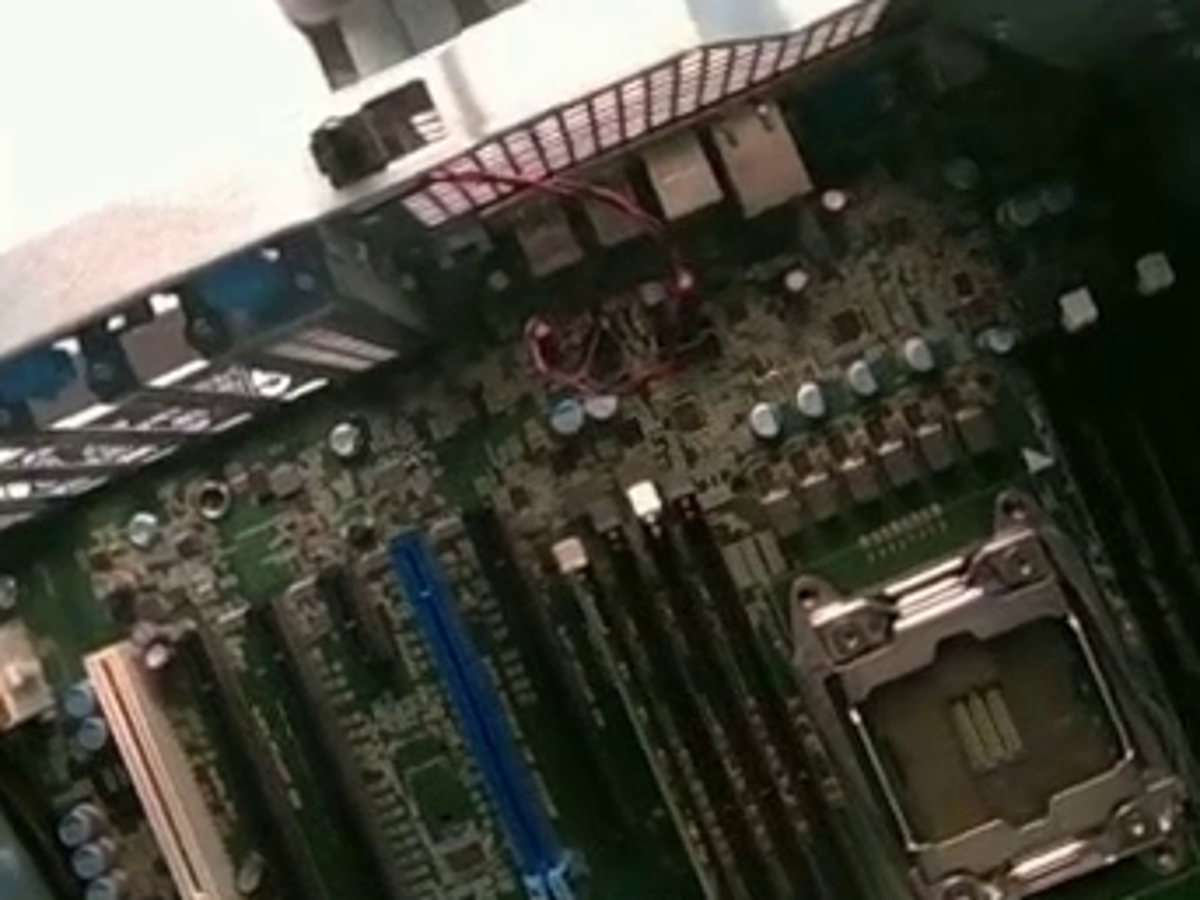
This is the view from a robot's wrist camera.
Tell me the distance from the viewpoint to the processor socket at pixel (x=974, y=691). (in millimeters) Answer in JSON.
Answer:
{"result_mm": 345}
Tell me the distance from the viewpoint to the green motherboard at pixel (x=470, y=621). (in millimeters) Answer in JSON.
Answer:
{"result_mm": 357}
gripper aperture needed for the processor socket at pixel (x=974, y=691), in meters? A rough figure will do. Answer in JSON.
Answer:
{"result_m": 0.08}
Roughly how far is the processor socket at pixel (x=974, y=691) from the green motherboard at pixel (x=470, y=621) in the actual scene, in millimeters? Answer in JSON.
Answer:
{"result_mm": 129}
